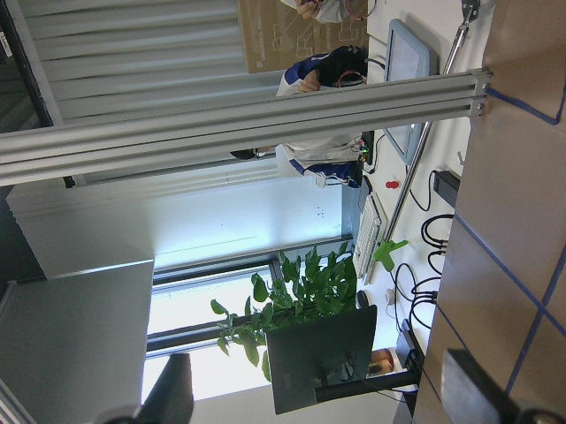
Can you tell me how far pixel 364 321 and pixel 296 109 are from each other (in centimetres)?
76.0

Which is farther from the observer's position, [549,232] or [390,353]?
[390,353]

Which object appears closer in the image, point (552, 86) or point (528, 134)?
point (552, 86)

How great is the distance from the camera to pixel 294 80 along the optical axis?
1.553 meters

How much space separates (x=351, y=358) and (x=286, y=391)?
0.233 meters

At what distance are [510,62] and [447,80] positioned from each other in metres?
0.082

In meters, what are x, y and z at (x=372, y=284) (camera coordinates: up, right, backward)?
(-0.277, 0.334, -1.562)

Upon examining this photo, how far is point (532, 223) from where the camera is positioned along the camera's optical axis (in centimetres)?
56.8

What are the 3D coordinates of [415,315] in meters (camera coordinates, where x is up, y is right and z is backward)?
(-0.275, 0.345, -1.089)

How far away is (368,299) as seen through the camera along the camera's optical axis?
1.657m

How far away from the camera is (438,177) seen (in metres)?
0.898

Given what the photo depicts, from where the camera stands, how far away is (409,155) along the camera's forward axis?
3.334 feet

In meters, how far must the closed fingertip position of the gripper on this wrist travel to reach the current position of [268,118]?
0.445

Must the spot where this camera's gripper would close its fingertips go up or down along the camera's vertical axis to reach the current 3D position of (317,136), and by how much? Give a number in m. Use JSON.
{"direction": "up", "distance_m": 0.166}

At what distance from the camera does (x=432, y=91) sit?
0.590 metres

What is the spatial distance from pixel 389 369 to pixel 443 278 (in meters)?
0.751

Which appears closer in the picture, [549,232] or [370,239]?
[549,232]

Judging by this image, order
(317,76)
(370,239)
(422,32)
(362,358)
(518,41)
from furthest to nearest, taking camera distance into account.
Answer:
(317,76), (370,239), (362,358), (422,32), (518,41)

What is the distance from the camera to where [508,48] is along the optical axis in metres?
0.553

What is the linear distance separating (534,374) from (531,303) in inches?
4.55

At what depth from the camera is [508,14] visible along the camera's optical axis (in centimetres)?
54.3

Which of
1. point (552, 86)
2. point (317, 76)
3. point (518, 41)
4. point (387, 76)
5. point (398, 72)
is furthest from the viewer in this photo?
point (317, 76)

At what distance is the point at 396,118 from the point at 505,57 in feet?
0.539

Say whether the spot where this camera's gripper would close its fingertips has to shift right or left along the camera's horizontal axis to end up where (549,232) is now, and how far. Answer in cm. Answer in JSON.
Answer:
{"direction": "right", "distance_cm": 33.7}

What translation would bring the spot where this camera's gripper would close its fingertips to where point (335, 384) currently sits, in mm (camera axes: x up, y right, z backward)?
(-469, 143, -1093)

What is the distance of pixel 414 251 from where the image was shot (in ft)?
3.771

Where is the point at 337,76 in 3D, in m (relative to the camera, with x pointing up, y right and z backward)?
(0.502, 0.194, -1.521)
